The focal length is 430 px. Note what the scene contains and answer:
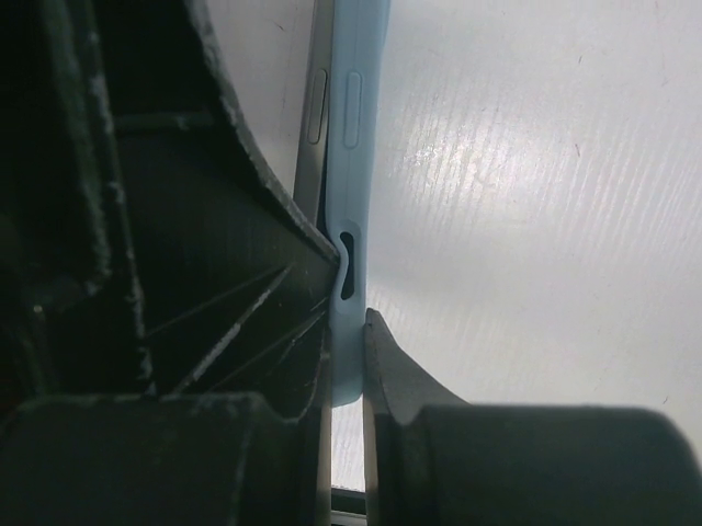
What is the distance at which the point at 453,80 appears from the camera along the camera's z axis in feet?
0.54

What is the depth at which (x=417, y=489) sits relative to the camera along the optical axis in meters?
0.04

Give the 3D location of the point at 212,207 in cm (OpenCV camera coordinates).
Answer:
(-2.2, -0.9, 6.7)

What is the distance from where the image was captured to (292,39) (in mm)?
162

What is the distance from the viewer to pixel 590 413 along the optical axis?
0.03m

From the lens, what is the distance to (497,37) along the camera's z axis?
6.29 inches

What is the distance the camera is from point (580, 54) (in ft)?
0.53

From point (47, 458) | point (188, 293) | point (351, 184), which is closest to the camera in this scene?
point (47, 458)

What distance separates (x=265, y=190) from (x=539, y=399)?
19.2 cm

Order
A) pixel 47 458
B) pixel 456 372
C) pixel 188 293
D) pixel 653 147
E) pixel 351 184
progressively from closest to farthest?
pixel 47 458 → pixel 188 293 → pixel 351 184 → pixel 653 147 → pixel 456 372

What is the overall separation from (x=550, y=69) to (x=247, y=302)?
0.15m

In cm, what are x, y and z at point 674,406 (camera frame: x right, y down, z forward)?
(15.8, 6.8, 20.8)

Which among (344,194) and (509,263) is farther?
(509,263)

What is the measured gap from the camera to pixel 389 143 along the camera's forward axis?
173 mm

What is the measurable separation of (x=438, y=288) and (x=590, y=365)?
0.278 ft

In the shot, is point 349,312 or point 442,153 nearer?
point 349,312

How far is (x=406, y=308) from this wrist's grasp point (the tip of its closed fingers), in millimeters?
54

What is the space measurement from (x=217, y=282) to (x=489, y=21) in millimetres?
147

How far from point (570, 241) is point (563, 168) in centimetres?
3.2

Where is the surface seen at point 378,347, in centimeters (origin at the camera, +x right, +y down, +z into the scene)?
(0.7, 2.0, 10.6)

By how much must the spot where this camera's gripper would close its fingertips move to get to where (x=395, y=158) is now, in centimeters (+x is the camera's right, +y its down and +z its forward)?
(1.9, -6.3, 2.6)

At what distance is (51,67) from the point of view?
1.45 inches

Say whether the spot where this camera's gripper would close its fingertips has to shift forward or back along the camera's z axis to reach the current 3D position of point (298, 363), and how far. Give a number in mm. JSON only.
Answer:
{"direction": "back", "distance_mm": 53}

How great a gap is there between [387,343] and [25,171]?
84 millimetres

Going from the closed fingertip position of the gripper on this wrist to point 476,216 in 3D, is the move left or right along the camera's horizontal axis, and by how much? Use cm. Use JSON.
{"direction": "right", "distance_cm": 5.4}

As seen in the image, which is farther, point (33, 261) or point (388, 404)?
point (388, 404)

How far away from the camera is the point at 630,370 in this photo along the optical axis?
0.667ft
